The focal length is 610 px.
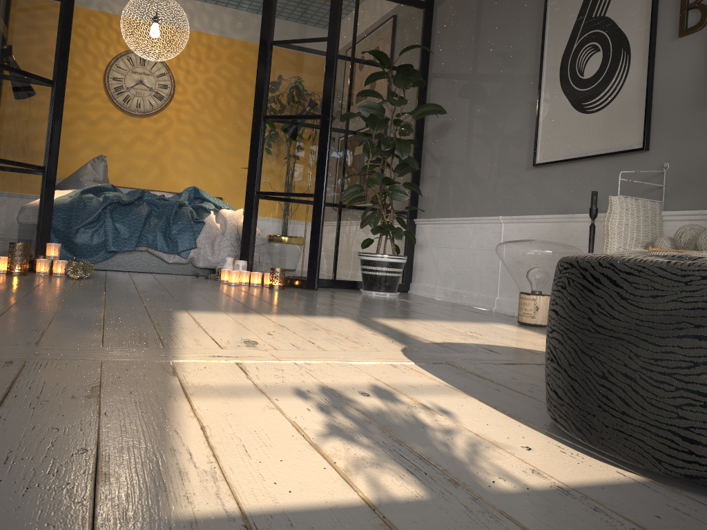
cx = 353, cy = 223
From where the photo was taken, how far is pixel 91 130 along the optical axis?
21.4ft

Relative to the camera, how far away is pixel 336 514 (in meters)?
0.72

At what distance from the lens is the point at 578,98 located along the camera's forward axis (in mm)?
3303

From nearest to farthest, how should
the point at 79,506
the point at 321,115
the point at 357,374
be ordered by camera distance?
the point at 79,506 < the point at 357,374 < the point at 321,115

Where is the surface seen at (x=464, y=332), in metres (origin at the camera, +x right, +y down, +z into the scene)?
(0.47, 0.46, 2.59)

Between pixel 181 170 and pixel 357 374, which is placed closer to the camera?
pixel 357 374

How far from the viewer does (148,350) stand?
5.28 feet

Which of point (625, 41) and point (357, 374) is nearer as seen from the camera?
point (357, 374)

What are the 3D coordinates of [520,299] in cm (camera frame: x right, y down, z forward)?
(85, 39, 311)

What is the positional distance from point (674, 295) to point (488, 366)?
959 mm

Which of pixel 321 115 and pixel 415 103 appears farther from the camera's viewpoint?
pixel 415 103

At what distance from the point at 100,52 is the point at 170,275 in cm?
326

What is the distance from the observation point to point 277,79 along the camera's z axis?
443cm

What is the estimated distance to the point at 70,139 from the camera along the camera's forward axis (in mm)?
6431

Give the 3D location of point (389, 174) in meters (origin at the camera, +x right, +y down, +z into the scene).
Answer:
(0.28, -0.39, 4.88)

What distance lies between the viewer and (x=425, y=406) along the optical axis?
1.27 meters

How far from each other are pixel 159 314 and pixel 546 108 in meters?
2.43

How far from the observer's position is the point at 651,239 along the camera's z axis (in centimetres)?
269

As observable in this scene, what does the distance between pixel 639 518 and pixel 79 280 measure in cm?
339

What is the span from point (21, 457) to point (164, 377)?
0.53 meters

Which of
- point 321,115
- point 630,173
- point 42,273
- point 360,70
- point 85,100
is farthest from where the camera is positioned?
point 85,100

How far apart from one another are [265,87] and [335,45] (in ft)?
2.02

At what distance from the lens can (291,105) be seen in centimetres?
437
